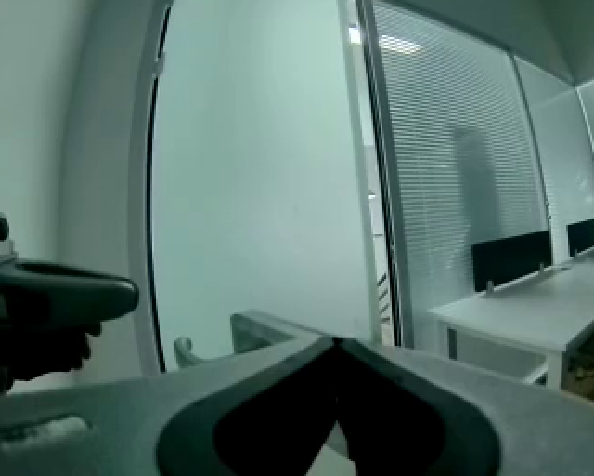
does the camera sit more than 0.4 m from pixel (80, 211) Yes.
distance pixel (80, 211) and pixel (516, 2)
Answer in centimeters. 327.7 cm.
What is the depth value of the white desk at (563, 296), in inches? 33.9 in.
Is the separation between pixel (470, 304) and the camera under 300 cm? Yes.
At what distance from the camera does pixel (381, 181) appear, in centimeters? 108.2 cm.
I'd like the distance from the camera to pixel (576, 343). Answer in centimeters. 55.8 cm.
